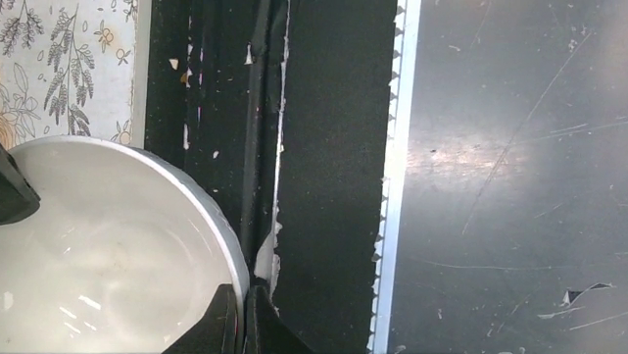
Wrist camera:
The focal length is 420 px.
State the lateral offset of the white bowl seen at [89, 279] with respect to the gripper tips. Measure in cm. 7.2 cm to the left
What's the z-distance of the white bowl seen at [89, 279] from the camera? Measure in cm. 19.2 cm
